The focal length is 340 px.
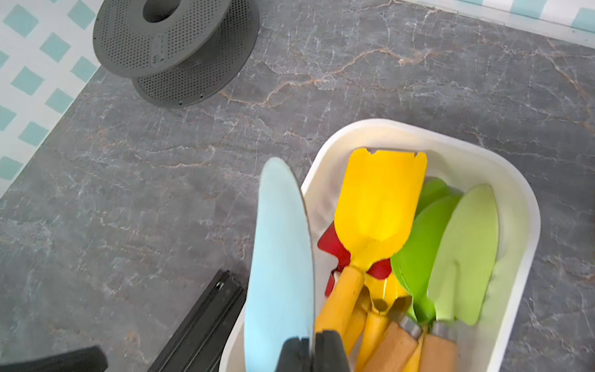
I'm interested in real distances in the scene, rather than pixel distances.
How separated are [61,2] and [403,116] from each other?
507 millimetres

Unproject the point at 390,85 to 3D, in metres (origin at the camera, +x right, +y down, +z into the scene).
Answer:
(0.101, -0.102, 0.357)

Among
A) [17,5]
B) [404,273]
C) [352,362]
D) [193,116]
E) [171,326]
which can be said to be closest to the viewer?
[404,273]

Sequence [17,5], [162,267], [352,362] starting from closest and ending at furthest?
[352,362]
[162,267]
[17,5]

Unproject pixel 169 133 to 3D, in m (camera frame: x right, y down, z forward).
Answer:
(-0.160, -0.063, 0.431)

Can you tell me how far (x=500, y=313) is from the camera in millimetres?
214

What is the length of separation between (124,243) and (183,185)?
89 millimetres

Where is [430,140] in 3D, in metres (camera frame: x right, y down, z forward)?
(0.105, -0.034, 0.262)

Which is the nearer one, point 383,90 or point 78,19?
point 383,90

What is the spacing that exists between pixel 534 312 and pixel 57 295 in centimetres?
47.9

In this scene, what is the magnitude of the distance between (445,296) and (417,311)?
2.3cm

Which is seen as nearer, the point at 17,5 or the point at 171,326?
the point at 171,326

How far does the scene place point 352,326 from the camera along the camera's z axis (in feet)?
0.864

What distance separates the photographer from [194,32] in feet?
1.234

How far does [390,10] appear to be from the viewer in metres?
0.387

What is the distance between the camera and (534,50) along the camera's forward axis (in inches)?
12.62

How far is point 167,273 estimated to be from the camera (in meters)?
0.368

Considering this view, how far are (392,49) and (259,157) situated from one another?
18.7 centimetres

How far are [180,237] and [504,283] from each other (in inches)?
12.04

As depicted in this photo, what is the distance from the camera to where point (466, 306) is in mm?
244

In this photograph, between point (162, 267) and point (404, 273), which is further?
point (162, 267)

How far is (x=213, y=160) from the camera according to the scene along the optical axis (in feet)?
1.299

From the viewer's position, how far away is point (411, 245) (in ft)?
0.846
